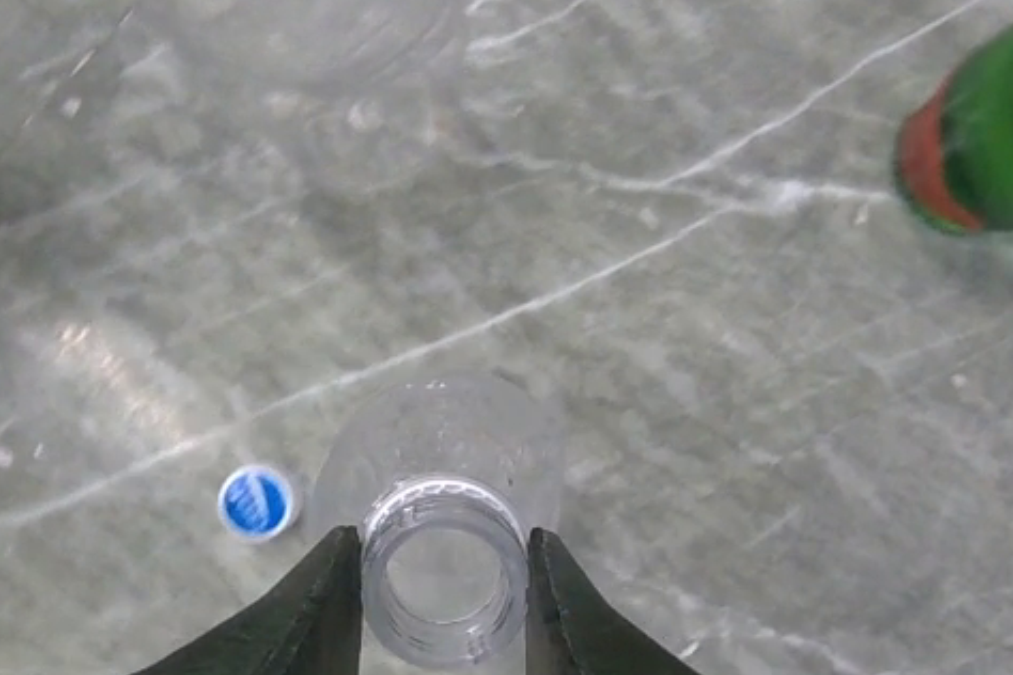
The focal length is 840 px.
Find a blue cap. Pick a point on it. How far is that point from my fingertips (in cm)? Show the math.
Where the fingertips would meet: pixel (442, 550), depth ≈ 14.9 cm
Blue cap: pixel (259, 500), depth ≈ 32.6 cm
Forward = object depth - fingertip depth = 32.6 - 14.9 = 17.7 cm
Right of the fingertips ≈ -7.7 cm
Down from the fingertips ≈ 0.3 cm
Distance = √(forward² + right² + down²) = √(17.7² + (-7.7)² + 0.3²) = 19.3 cm
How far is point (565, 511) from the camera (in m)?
0.340
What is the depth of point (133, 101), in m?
0.327
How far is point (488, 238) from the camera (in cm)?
33.1
